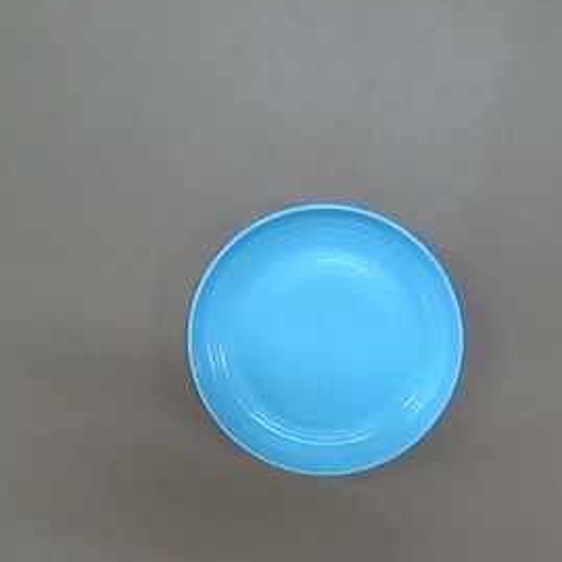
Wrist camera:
Measured across, the blue plate at 324,324 comes to 0.197m.
